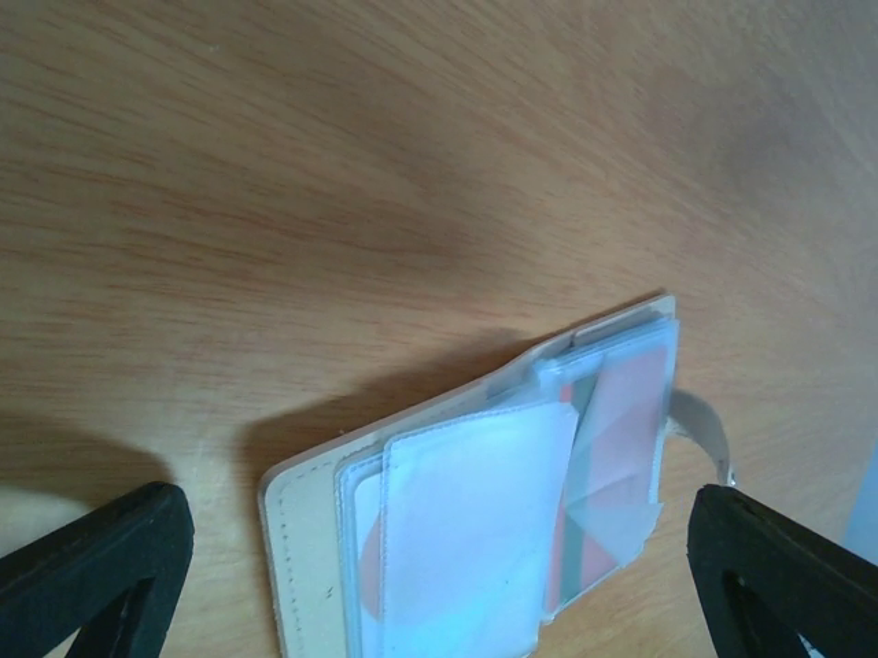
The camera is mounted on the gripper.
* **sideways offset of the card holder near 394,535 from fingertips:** Left by 1.0 centimeters.
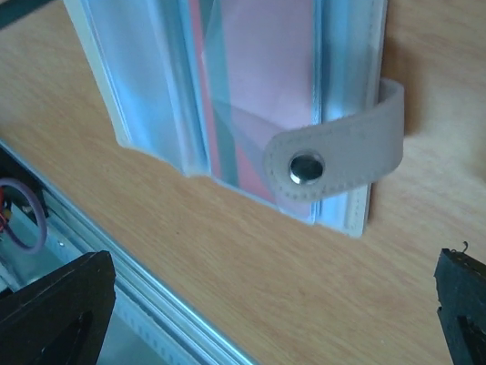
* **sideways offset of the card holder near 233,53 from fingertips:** Left by 1.5 centimeters.
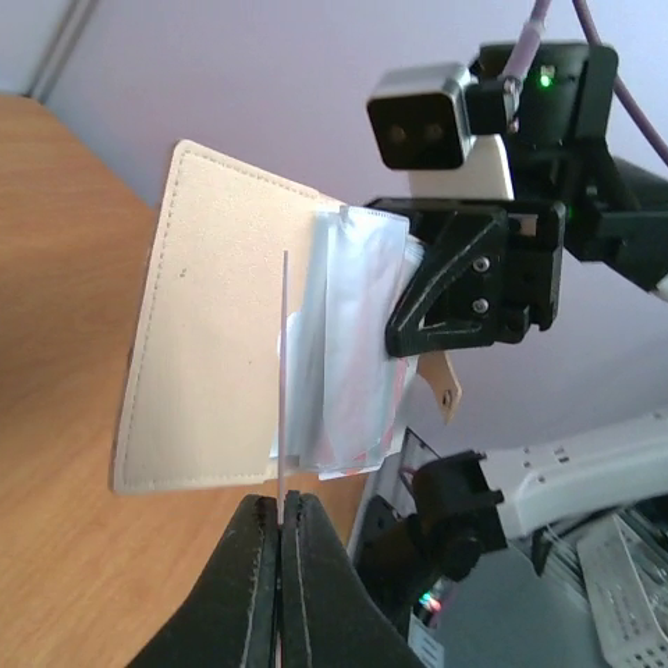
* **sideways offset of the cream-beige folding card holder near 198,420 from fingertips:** Left by 2.5 centimeters.
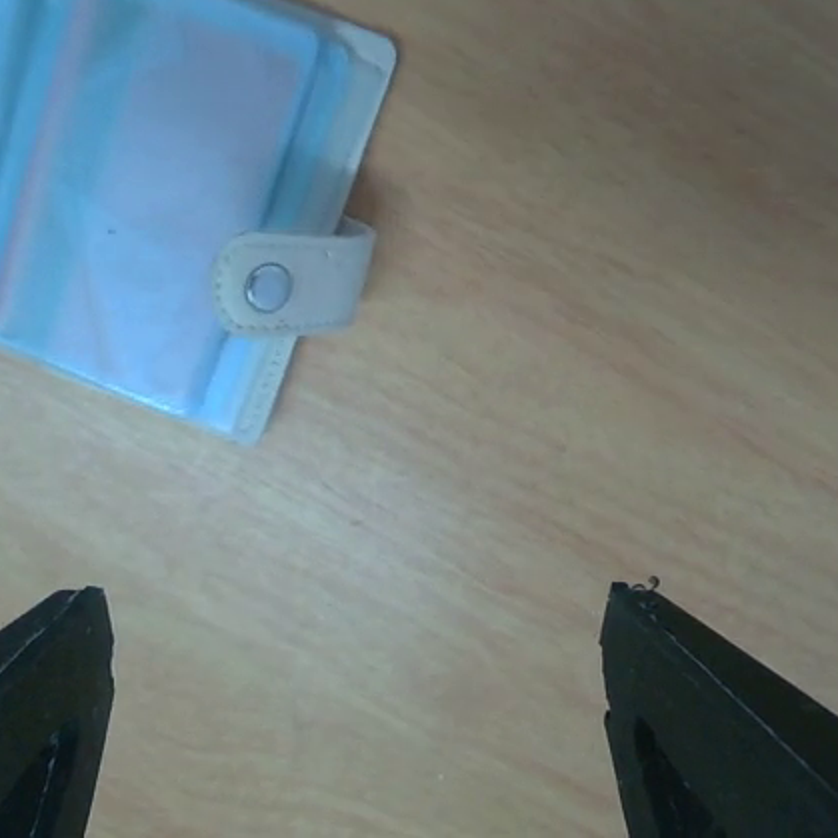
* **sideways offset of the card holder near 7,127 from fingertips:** Left by 8.3 centimeters.
